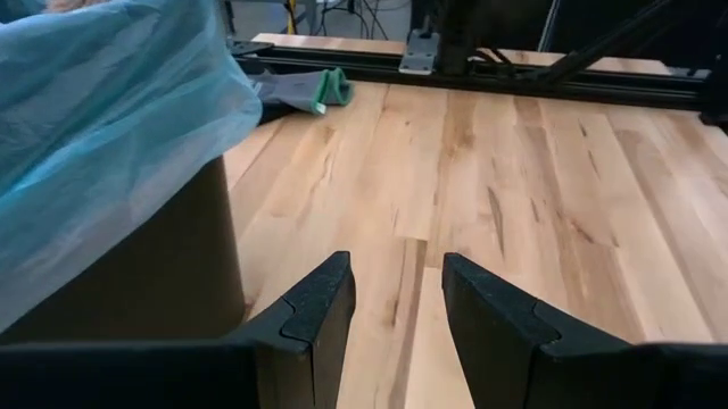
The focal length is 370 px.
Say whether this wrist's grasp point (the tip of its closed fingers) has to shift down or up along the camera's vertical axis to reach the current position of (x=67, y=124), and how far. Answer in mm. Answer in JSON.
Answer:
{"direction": "up", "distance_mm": 46}

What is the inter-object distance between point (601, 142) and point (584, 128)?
3.3 cm

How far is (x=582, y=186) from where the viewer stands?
408mm

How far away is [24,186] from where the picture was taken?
0.110m

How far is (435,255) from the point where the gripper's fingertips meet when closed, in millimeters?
237

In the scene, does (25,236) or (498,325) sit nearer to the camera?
(498,325)

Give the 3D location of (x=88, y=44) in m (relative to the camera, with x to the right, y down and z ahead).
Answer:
(-0.090, -0.053, 0.118)

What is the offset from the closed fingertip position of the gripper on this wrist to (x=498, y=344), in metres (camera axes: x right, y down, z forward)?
(0.016, 0.008, -0.038)

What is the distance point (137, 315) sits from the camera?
181 millimetres

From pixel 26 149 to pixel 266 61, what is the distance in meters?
0.546

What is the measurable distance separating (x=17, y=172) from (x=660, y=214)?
48.6 centimetres

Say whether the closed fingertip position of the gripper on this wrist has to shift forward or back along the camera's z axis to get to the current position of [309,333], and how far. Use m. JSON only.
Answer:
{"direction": "back", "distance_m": 0.048}

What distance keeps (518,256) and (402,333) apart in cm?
13.4

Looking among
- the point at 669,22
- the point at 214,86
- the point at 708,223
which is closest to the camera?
the point at 214,86

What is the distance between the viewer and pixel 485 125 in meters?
0.500

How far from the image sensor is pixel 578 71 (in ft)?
1.751

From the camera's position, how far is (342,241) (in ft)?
1.159

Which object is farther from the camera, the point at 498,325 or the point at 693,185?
the point at 693,185

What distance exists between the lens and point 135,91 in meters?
0.136

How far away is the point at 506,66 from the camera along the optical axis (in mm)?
576

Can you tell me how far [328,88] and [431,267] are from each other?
327 millimetres

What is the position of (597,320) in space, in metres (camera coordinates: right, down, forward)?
(0.183, 0.089, 0.289)

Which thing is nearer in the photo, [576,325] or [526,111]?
[576,325]

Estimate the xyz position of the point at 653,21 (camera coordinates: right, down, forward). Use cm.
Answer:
(38.5, -25.2, 49.0)

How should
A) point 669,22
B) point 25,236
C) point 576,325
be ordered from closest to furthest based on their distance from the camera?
1. point 576,325
2. point 25,236
3. point 669,22

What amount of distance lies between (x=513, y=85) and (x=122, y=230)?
1.818 ft

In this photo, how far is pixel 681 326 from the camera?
285mm
